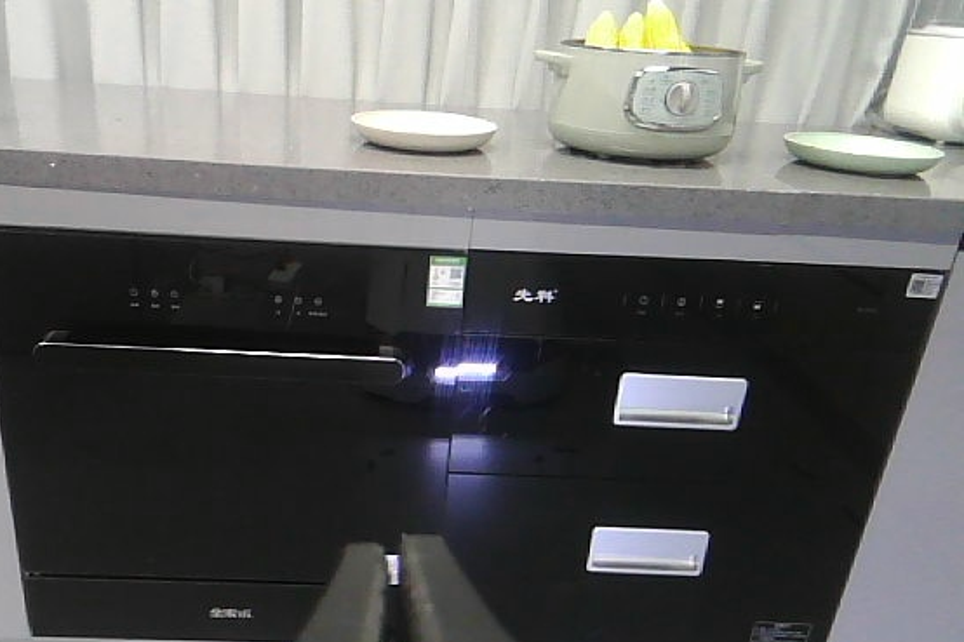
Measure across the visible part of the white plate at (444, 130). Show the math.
Real size ≈ 18.4 cm
Endpoints: (359, 130), (496, 130)
Size in pixels = 496 - 359 = 137 px
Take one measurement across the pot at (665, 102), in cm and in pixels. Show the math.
Real size ≈ 23.7 cm
Endpoints: (555, 96), (736, 106)
Size in pixels = √((736 - 555)² + (106 - 96)²) = 181 px
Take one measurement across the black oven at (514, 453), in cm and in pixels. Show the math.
Real size ≈ 116.7 cm
Endpoints: (2, 430), (879, 470)
Size in pixels = √((879 - 2)² + (470 - 430)²) = 878 px
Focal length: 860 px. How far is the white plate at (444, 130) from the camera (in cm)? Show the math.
Distance from the camera = focal length · real size / size in pixels = 860 · 18.4 / 137 = 115.5 cm
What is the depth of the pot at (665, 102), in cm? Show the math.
Distance from the camera = focal length · real size / size in pixels = 860 · 23.7 / 181 = 112.6 cm
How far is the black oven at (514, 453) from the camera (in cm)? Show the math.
Distance from the camera = focal length · real size / size in pixels = 860 · 116.7 / 878 = 114.3 cm
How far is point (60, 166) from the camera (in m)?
0.974
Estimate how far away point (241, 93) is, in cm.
154.0
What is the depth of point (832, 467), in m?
1.186
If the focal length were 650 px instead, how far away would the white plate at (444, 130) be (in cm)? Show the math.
Distance from the camera = focal length · real size / size in pixels = 650 · 18.4 / 137 = 87.3 cm
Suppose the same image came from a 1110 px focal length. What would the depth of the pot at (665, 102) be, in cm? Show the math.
Distance from the camera = focal length · real size / size in pixels = 1110 · 23.7 / 181 = 145.3 cm
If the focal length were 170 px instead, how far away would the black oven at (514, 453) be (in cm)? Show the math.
Distance from the camera = focal length · real size / size in pixels = 170 · 116.7 / 878 = 22.6 cm
